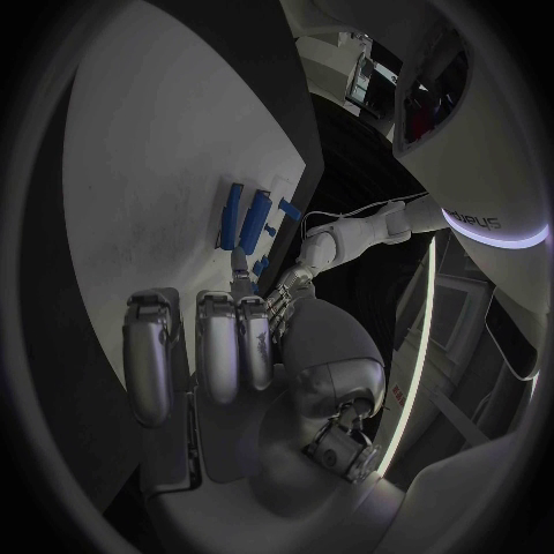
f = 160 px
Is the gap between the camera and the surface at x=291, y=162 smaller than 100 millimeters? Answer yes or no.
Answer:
No.
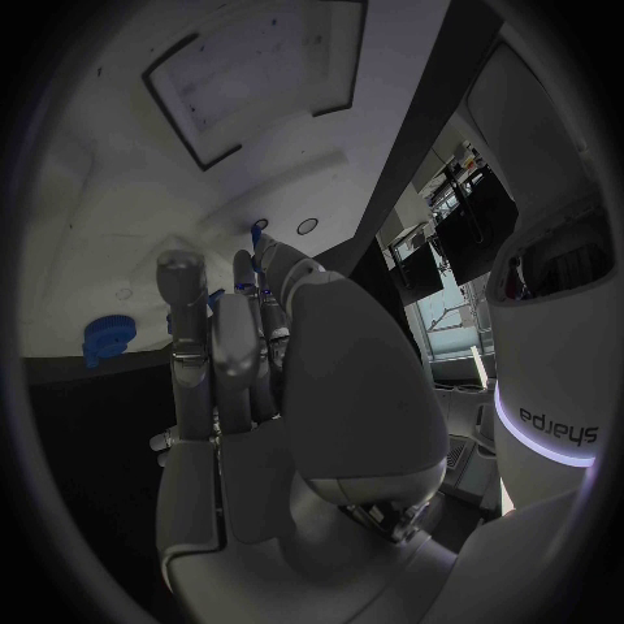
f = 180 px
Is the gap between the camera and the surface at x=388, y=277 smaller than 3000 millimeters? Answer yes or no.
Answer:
Yes.
